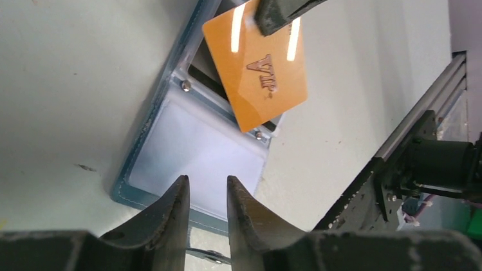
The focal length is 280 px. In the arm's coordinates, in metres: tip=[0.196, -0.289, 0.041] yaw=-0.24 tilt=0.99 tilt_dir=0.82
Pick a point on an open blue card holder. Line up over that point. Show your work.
Open blue card holder: pixel (194, 147)
Where the gripper would land: (176, 173)
Offset right in the image ≈ 0.007 m
Offset up in the image ≈ 0.017 m
Image right, in the arm's axes = (cos(yaw), sin(yaw)) = (cos(-0.24), sin(-0.24)) = (0.971, -0.238)
Image up, in the arm's axes = (-sin(yaw), cos(yaw)) = (0.238, 0.971)
Move = offset right × image right + offset up × image up = 0.007 × (0.971, -0.238) + 0.017 × (0.238, 0.971) = (0.011, 0.015) m
Goal = tip + move = (0.196, -0.289) + (0.011, 0.015) = (0.207, -0.274) m
Distance to move = √(0.011² + 0.015²) = 0.019 m
Lined up before moving (within 0.02 m)? 0.019 < 0.02, so yes
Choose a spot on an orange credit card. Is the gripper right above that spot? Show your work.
Orange credit card: pixel (258, 70)
Where the gripper would land: (176, 173)
Offset right in the image ≈ 0.039 m
Offset up in the image ≈ 0.064 m
Image right, in the arm's axes = (cos(yaw), sin(yaw)) = (cos(-0.24), sin(-0.24)) = (0.971, -0.238)
Image up, in the arm's axes = (-sin(yaw), cos(yaw)) = (0.238, 0.971)
Move = offset right × image right + offset up × image up = 0.039 × (0.971, -0.238) + 0.064 × (0.238, 0.971) = (0.053, 0.053) m
Goal = tip + move = (0.196, -0.289) + (0.053, 0.053) = (0.249, -0.236) m
Distance to move = √(0.053² + 0.053²) = 0.075 m
Lined up (within 0.02 m)? 0.075 ≥ 0.02, so no
